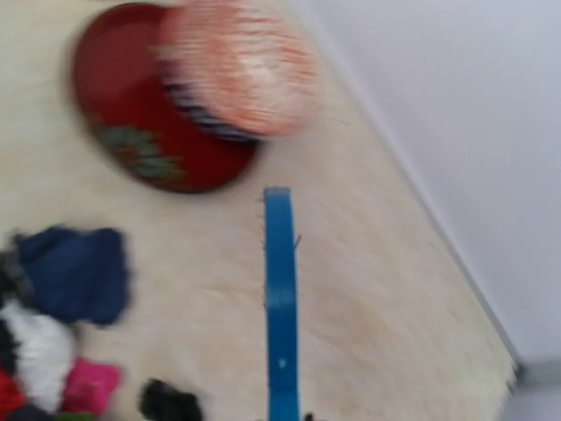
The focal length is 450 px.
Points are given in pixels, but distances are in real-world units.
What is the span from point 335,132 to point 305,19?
0.142 m

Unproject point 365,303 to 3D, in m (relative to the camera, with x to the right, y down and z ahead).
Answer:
(0.077, 0.080, 0.374)

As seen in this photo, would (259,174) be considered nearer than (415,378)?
Yes

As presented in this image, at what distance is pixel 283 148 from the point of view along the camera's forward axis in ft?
1.233

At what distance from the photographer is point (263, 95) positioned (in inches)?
13.56

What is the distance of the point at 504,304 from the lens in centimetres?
51.8

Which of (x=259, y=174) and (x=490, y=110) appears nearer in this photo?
(x=259, y=174)

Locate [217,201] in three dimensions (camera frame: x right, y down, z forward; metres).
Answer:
(-0.042, -0.007, 0.318)

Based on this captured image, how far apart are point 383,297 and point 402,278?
0.122 feet

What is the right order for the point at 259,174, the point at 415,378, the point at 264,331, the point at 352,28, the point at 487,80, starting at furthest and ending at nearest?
the point at 352,28
the point at 487,80
the point at 415,378
the point at 259,174
the point at 264,331

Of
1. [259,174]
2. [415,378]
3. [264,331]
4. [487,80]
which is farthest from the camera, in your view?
[487,80]

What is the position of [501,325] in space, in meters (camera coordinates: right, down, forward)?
(0.290, 0.148, 0.529)

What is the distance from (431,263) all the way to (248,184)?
22.8 cm

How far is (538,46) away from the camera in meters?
0.366

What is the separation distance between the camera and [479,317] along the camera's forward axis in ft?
1.563

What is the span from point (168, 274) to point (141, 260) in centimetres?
1.9

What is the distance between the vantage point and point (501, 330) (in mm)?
526

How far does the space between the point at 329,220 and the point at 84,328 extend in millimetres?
218

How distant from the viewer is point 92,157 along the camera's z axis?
27.1cm

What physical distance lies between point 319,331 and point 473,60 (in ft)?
0.986

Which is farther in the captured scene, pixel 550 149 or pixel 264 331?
pixel 550 149

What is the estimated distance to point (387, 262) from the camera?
408 mm

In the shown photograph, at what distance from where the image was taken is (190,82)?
10.41 inches
